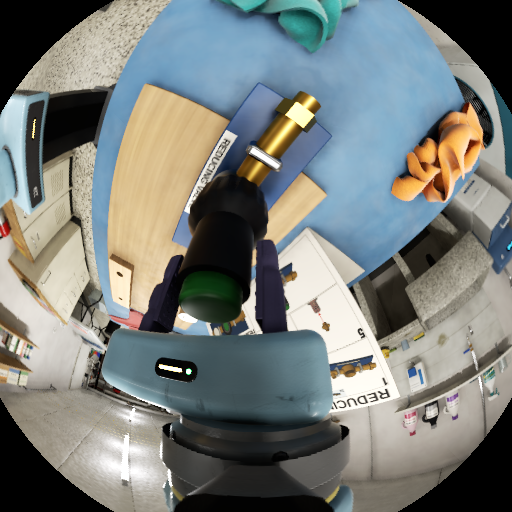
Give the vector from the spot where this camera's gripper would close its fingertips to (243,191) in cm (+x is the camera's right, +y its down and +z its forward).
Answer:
(-1.1, -4.5, 0.9)

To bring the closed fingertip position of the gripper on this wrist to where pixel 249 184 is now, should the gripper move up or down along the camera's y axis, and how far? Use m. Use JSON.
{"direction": "up", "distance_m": 0.059}

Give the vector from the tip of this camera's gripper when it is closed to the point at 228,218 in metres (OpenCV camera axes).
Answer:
(-0.020, -0.021, -0.002)

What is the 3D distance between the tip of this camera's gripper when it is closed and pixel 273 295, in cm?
4.5

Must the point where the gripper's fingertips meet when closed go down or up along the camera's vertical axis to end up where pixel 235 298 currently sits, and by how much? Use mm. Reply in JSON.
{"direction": "down", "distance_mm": 26}

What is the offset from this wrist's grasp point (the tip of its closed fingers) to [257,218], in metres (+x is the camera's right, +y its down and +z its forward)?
(0.000, -0.025, 0.015)

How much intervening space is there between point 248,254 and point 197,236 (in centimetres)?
3.4

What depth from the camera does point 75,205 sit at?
1.018m

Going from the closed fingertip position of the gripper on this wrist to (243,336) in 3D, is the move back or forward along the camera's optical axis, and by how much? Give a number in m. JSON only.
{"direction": "back", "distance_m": 0.061}

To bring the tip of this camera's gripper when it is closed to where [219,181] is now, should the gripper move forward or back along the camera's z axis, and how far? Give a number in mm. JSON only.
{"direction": "forward", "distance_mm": 20}

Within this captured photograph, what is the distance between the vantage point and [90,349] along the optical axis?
2.835 m

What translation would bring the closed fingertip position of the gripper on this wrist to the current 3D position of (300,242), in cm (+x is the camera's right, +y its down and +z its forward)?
(6.8, -1.7, 14.9)

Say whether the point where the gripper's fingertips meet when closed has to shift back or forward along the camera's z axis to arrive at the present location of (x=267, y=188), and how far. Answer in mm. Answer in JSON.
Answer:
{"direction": "forward", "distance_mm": 83}

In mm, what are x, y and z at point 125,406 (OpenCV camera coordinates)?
(-3887, 4483, 2799)

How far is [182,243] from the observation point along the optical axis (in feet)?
0.858

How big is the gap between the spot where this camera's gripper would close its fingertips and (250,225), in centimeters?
2.3

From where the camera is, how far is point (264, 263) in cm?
9.8

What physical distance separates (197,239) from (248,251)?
33 mm

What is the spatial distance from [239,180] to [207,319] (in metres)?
0.113

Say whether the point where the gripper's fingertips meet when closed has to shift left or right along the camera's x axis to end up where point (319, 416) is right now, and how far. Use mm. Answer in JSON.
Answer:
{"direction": "right", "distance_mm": 17}
